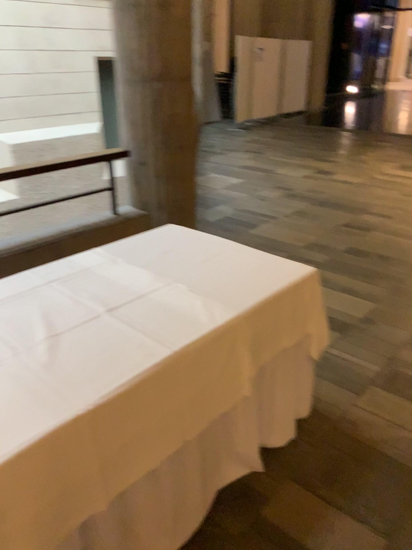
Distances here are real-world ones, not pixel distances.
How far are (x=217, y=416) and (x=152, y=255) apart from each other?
0.72m

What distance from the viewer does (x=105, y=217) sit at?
129 inches

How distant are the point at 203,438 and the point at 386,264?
2492 millimetres

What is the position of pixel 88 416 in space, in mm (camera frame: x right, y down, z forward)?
(-290, 366, 1126)

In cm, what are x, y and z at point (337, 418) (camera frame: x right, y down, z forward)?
(61, 69, 209)

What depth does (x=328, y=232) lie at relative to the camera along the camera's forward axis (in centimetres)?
427

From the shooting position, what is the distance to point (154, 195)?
10.9 ft

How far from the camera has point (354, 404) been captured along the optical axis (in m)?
2.17

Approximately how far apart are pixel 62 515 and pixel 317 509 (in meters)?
0.97

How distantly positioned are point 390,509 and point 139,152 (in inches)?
100

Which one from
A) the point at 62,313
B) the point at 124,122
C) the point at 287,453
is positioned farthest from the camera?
the point at 124,122

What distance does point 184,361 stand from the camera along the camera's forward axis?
139cm

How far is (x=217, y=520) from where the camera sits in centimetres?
163

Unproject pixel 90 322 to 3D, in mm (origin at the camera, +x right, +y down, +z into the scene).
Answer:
(-367, 170, 1451)

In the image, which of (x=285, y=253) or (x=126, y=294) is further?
(x=285, y=253)

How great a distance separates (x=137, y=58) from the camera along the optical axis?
2.92m

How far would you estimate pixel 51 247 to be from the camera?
2.92 meters

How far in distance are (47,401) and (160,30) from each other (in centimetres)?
257

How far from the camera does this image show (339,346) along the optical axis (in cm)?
260

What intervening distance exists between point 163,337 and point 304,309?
2.58ft

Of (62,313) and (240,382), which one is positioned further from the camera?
(240,382)

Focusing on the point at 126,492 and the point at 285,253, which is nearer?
the point at 126,492

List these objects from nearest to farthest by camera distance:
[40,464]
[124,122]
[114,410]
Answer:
[40,464], [114,410], [124,122]
